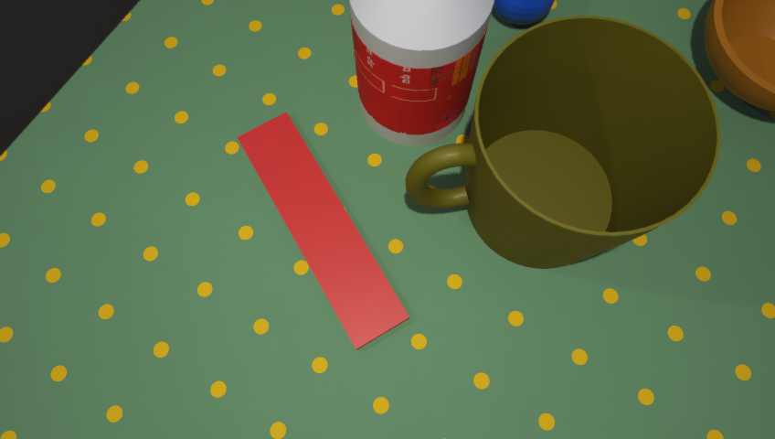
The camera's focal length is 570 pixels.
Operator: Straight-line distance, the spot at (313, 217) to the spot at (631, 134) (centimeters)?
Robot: ~17 cm
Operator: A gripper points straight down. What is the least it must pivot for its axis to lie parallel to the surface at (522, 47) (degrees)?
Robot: ~3°
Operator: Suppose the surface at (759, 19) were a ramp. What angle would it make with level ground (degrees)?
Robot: ~45°
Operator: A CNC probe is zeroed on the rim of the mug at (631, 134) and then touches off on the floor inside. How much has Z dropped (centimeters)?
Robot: ~9 cm
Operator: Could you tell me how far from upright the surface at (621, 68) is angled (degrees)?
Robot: ~4°
